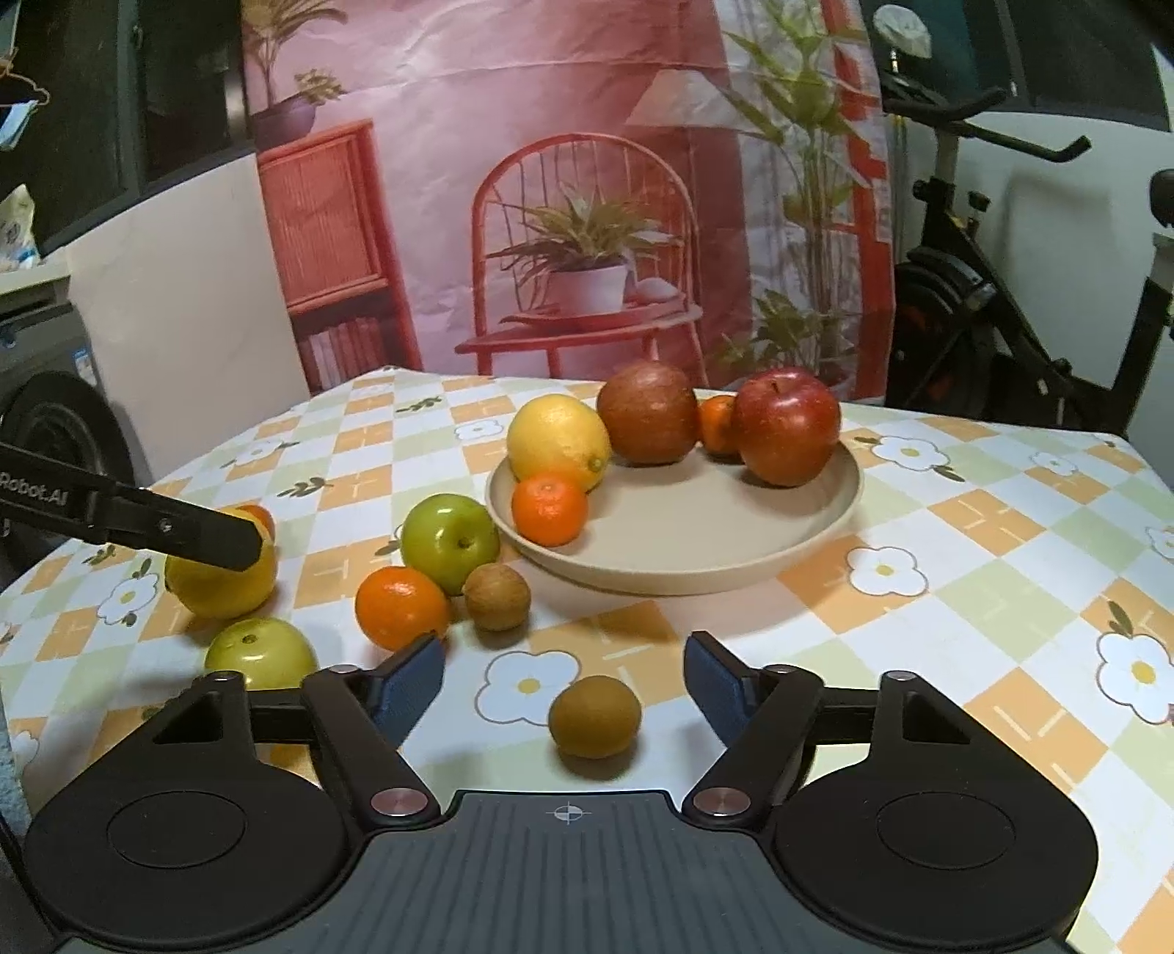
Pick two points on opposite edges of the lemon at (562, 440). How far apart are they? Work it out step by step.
True size ≈ 5.7 cm
Opposite edges: (508, 431), (611, 449)
Size in pixels = √((611 - 508)² + (449 - 431)²) = 105 px
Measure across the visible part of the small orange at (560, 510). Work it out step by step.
True size ≈ 3.6 cm
Opposite edges: (511, 510), (588, 510)
Size in pixels = 588 - 511 = 77 px
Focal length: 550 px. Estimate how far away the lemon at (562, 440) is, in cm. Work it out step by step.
Depth = focal length · true size / size in pixels = 550 · 5.7 / 105 = 29.9 cm
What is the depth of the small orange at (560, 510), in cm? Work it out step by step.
Depth = focal length · true size / size in pixels = 550 · 3.6 / 77 = 25.7 cm
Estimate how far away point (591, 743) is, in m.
0.153
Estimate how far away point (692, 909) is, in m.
0.039
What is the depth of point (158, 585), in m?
0.288
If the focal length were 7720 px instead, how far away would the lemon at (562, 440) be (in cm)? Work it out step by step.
Depth = focal length · true size / size in pixels = 7720 · 5.7 / 105 = 419.1 cm
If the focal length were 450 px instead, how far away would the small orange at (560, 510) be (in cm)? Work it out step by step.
Depth = focal length · true size / size in pixels = 450 · 3.6 / 77 = 21.0 cm
